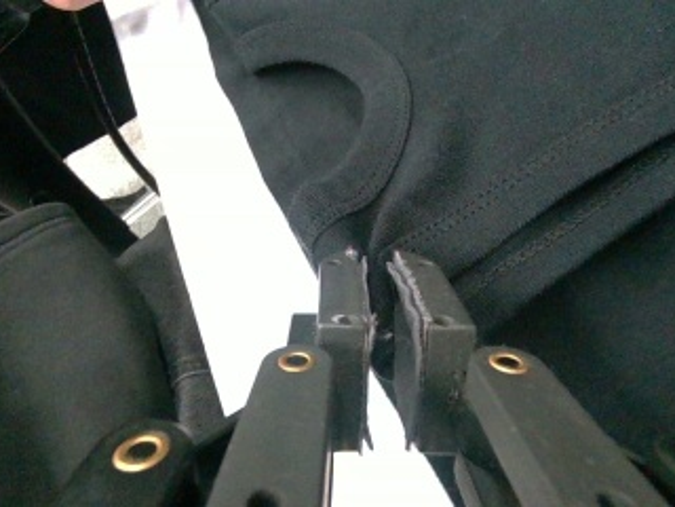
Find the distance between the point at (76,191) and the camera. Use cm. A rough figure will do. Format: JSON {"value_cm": 45}
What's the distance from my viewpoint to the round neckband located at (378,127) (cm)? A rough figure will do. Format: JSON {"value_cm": 16}
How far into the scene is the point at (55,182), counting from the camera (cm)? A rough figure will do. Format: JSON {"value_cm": 43}
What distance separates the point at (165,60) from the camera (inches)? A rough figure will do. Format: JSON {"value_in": 11}
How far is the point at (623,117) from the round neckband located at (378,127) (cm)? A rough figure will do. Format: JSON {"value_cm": 8}
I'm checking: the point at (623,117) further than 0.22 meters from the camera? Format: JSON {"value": false}
